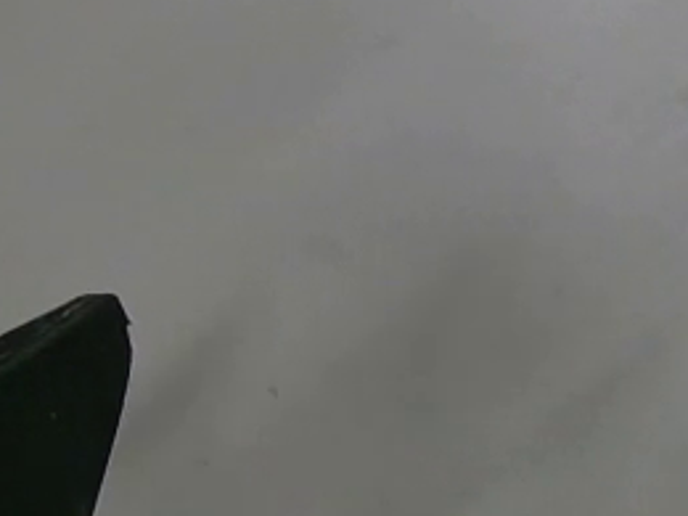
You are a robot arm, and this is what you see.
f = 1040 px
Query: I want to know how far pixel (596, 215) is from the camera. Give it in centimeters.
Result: 20.7 centimeters or so.
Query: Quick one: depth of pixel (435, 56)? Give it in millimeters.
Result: Approximately 208 millimeters.
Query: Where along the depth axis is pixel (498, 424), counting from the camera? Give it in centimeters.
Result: Around 21.9 centimeters.
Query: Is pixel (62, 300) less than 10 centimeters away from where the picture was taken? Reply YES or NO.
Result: NO
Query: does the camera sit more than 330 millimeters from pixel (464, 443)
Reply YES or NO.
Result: NO
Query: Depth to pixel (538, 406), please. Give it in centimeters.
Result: About 21.6 centimeters.
